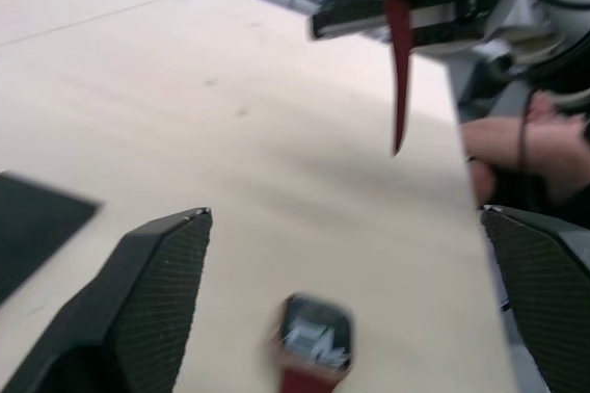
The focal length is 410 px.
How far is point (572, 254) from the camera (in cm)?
6.9
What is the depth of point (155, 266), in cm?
7.0
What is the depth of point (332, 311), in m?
0.194
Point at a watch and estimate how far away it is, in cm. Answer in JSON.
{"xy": [312, 341], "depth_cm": 18.1}
